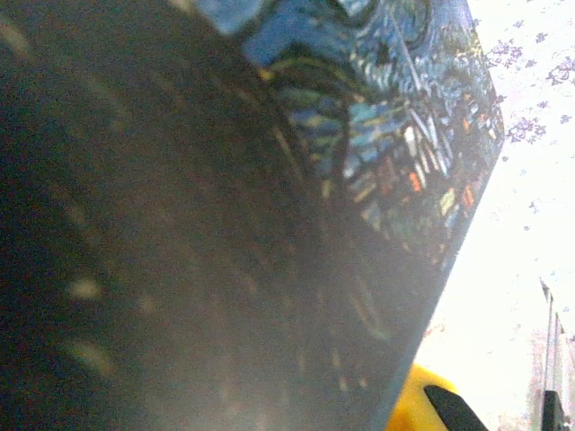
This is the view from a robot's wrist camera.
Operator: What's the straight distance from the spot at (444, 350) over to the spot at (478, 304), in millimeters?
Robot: Somewhere around 90 millimeters.
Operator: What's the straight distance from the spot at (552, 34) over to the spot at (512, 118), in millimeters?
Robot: Somewhere around 109 millimeters.
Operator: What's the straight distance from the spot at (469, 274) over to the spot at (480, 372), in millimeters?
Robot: Somewhere around 73 millimeters.
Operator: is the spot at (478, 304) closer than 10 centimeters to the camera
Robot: no
